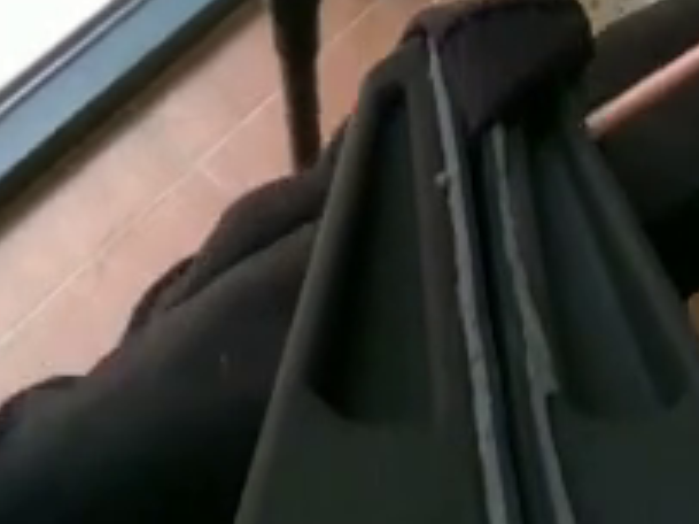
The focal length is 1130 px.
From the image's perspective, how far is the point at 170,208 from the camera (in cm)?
140.2

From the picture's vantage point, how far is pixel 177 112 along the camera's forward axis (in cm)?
145.3

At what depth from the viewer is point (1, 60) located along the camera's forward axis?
138.3 centimetres

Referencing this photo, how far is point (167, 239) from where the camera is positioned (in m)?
1.38

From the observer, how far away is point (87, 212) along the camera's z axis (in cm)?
140.1

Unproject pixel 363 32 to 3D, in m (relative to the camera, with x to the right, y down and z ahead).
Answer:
(0.018, -0.314, 1.493)

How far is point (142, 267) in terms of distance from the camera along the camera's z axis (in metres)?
1.36

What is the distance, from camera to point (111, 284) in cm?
136.5

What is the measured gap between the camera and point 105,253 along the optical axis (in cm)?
137.8

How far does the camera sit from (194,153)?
1431mm
